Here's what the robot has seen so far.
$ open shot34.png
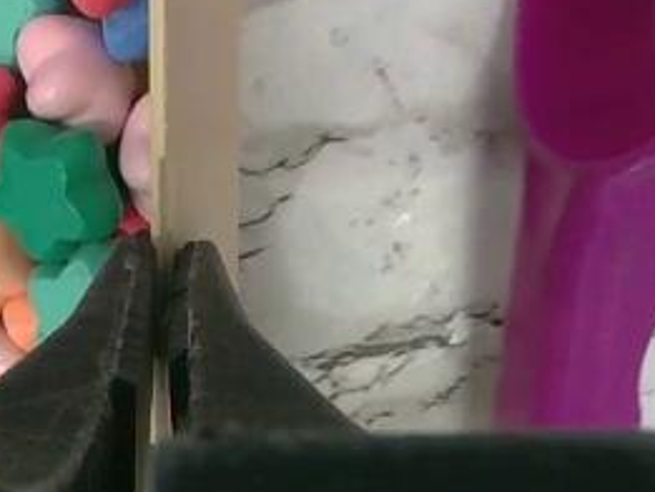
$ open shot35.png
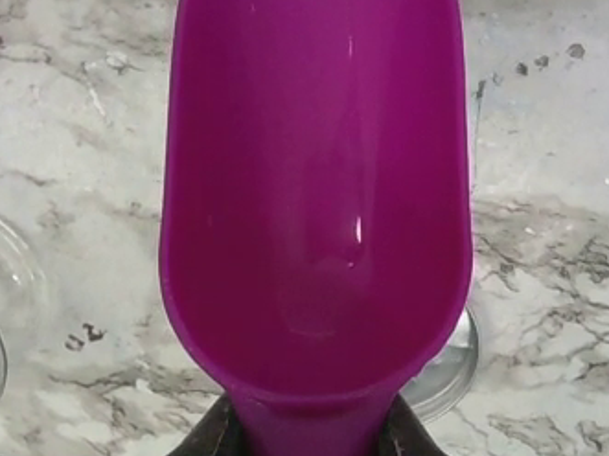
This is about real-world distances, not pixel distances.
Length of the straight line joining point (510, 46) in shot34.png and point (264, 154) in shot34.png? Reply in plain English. Point (510, 46) in shot34.png and point (264, 154) in shot34.png sit about 5 centimeters from each other.
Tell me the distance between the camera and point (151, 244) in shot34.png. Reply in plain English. Point (151, 244) in shot34.png sits 14 centimeters from the camera.
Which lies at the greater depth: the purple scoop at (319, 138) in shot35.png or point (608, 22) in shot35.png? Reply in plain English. Between the purple scoop at (319, 138) in shot35.png and point (608, 22) in shot35.png, the one lying at greater depth is point (608, 22) in shot35.png.
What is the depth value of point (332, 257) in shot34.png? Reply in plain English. From the look of it, point (332, 257) in shot34.png is 21 centimeters from the camera.
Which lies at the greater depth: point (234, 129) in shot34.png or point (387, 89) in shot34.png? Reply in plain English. Of the pair point (234, 129) in shot34.png and point (387, 89) in shot34.png, the one farther out is point (387, 89) in shot34.png.
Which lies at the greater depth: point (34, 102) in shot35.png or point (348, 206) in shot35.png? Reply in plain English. When point (34, 102) in shot35.png and point (348, 206) in shot35.png are compared by camera distance, the farther is point (34, 102) in shot35.png.
